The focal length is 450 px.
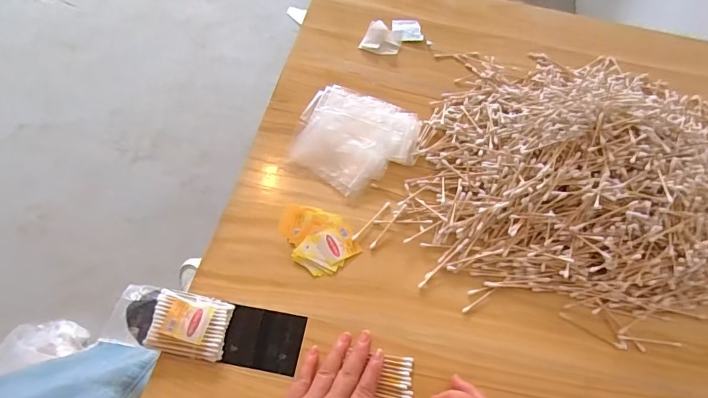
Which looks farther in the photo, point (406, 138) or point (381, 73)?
point (381, 73)

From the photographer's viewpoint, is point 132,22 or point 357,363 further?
point 132,22

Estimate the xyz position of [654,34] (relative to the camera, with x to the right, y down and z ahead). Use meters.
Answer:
(0.489, -0.269, 0.735)

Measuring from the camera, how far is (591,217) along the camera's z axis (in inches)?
20.01

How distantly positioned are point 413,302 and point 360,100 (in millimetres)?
291

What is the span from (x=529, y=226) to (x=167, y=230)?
849 millimetres

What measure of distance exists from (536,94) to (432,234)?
0.249m

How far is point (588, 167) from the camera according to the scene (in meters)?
0.532

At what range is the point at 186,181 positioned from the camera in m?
1.145

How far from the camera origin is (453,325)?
496 mm

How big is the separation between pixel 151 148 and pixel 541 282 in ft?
3.380

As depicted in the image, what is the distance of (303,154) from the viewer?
58.2 centimetres

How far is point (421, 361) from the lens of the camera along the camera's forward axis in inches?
18.91

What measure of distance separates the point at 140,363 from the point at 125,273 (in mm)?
581

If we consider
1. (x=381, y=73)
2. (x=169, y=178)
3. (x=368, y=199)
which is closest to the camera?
(x=368, y=199)

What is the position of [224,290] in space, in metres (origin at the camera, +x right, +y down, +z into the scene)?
(-0.141, 0.099, 0.491)

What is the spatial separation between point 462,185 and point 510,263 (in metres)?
0.110

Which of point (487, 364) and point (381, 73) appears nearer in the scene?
point (487, 364)

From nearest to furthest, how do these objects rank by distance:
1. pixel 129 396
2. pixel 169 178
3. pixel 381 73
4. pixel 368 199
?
pixel 129 396 < pixel 368 199 < pixel 381 73 < pixel 169 178

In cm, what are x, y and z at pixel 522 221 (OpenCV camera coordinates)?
(19.5, 2.6, 52.5)

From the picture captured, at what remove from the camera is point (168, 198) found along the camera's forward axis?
111.6 centimetres

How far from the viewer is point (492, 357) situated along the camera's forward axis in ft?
1.606

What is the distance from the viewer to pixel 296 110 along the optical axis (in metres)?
0.624
